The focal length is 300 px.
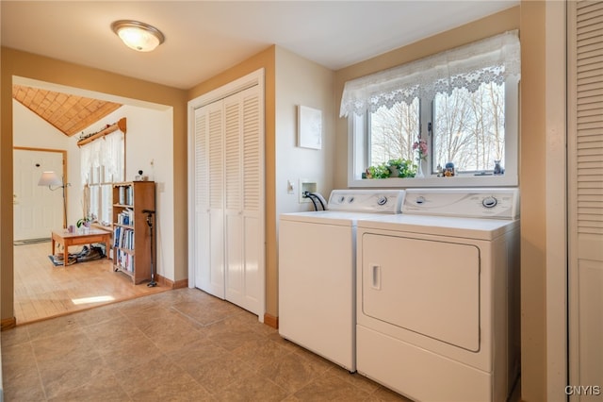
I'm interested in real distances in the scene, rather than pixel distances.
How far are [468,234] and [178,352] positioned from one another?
2.03m

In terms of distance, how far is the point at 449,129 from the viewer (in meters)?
2.35

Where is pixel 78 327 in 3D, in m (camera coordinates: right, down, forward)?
(-1.87, 1.06, 2.52)

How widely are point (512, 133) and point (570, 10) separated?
0.77 meters

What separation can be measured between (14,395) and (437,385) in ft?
7.51

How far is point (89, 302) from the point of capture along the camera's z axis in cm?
306

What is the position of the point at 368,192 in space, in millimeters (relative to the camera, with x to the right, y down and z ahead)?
(550, -73, 2445)

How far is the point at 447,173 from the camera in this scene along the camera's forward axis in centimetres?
229

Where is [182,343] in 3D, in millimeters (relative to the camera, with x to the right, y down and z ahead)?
(-902, 1073, 2268)

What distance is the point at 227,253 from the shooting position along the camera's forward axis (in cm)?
304

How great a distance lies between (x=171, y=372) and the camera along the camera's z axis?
1903 mm

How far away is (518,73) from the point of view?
1.86 m

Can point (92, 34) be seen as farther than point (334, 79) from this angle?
No

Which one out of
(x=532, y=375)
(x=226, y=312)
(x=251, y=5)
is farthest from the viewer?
(x=226, y=312)

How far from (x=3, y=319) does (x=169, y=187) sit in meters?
1.80

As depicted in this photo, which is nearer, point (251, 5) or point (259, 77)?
point (251, 5)

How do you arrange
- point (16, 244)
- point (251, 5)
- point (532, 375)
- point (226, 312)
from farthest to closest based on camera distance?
1. point (16, 244)
2. point (226, 312)
3. point (251, 5)
4. point (532, 375)

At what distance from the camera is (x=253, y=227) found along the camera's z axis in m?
2.71

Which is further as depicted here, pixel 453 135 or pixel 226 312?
pixel 226 312

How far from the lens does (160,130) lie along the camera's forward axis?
3707 mm

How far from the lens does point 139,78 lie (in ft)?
10.4

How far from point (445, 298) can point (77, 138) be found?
323 inches

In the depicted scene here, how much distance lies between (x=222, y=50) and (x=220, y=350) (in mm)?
2388
